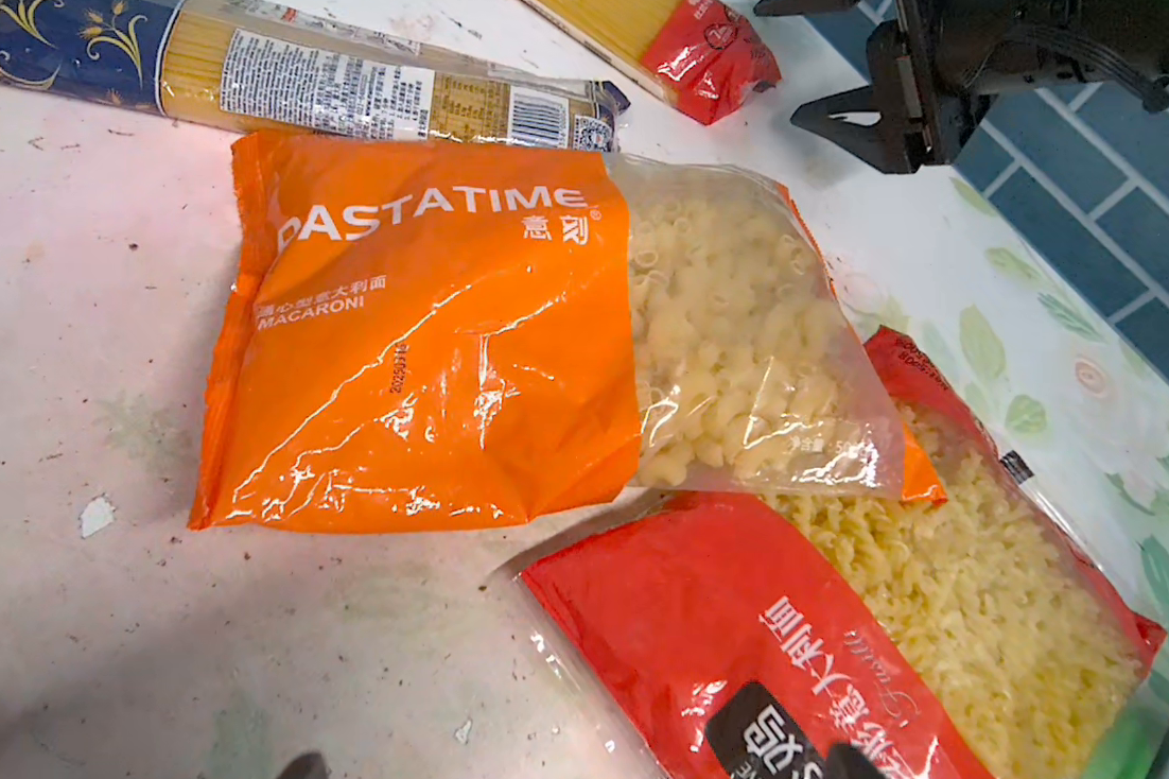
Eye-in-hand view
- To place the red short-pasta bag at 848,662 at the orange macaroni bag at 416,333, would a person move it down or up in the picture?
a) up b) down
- a
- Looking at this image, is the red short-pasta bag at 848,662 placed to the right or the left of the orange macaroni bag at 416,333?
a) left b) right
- b
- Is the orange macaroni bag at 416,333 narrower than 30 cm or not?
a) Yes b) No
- a
